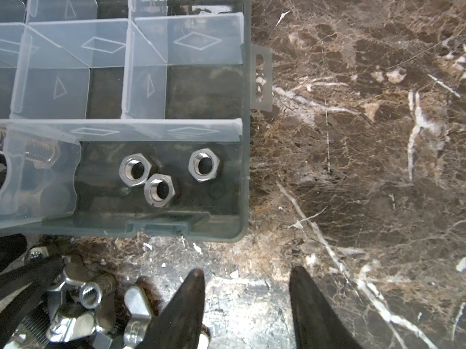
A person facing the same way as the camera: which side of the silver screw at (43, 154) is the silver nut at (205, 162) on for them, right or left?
right
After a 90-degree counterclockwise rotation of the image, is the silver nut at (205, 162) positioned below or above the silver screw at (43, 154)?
above
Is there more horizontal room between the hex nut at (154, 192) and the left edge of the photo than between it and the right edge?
no
